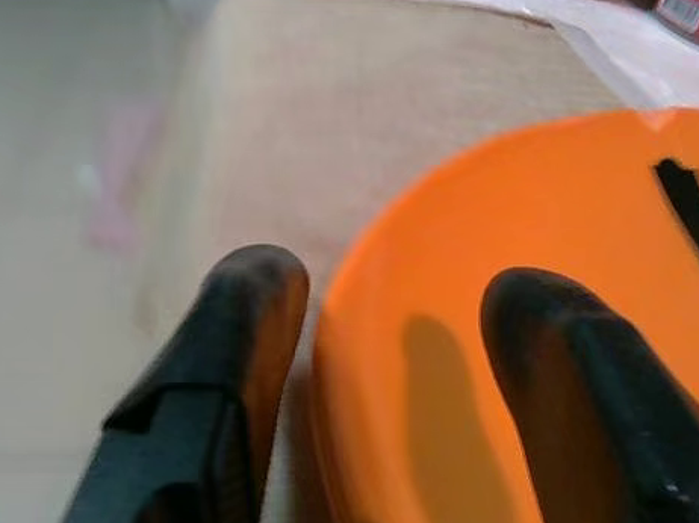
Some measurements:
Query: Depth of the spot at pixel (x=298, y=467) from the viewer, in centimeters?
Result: 11.3 centimeters or so.
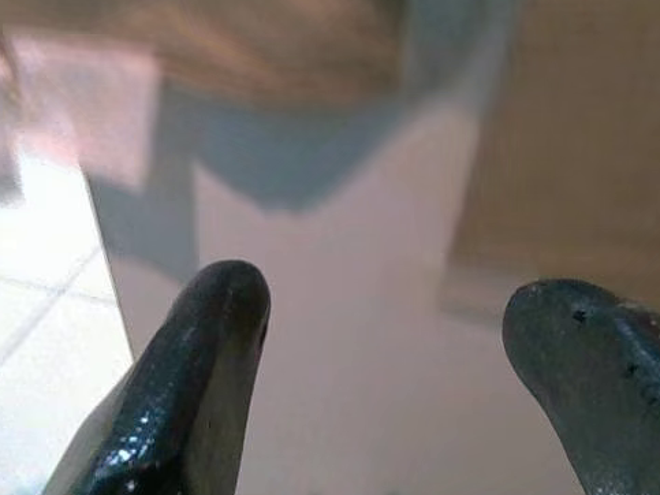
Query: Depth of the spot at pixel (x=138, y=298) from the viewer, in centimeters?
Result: 38.2 centimeters or so.
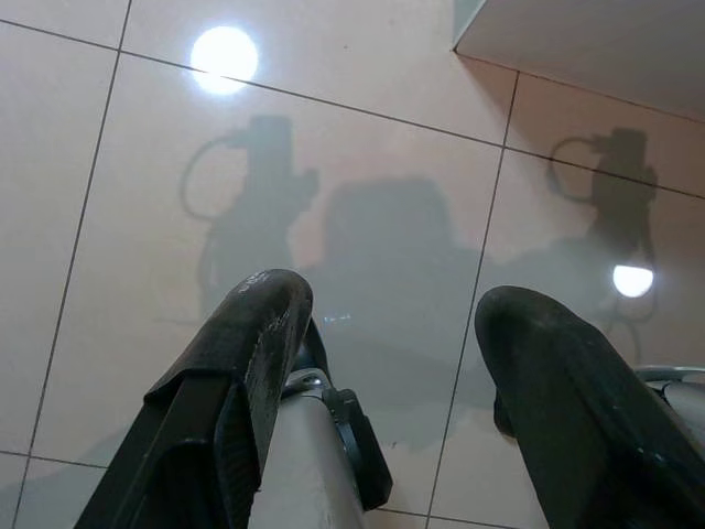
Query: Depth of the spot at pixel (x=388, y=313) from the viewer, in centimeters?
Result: 66.6 centimeters or so.
